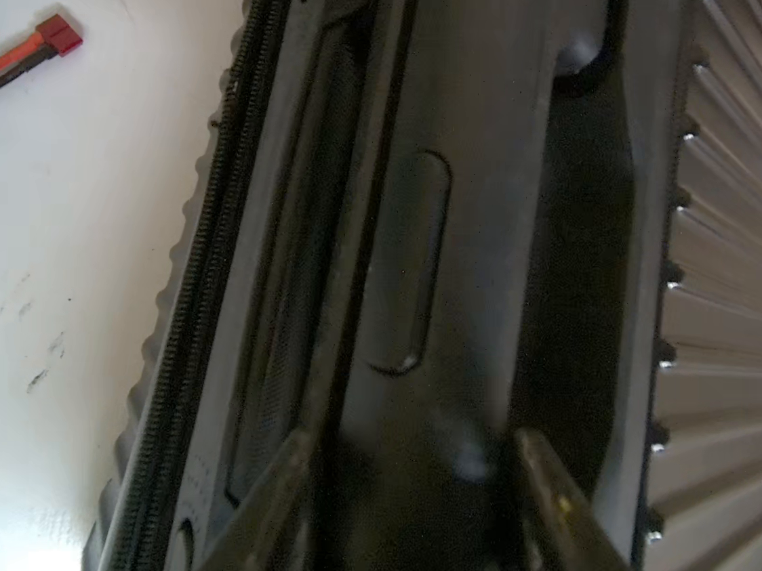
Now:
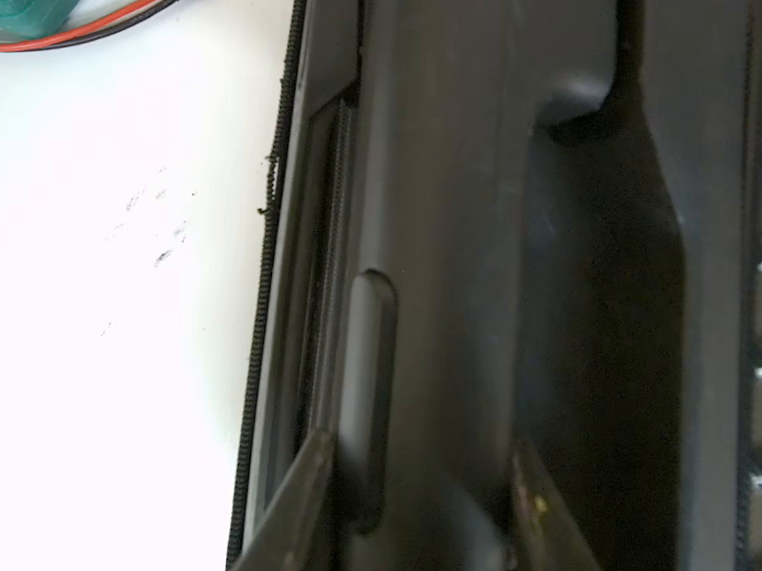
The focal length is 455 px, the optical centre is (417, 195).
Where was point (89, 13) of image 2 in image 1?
out of view
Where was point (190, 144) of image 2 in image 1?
[59, 242]
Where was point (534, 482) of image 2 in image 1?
on the gripper
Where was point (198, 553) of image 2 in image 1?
out of view
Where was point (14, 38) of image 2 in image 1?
out of view
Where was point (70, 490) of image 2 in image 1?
out of view
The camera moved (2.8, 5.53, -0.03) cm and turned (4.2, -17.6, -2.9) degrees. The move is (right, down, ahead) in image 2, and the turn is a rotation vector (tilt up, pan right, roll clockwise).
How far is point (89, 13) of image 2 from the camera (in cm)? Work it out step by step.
Same point in image 1: out of view, so can't triangulate
Depth ≈ 22.6 cm
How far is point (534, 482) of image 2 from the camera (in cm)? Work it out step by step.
Same point in image 1: it moves with the camera, so can't triangulate
Depth ≈ 7.7 cm
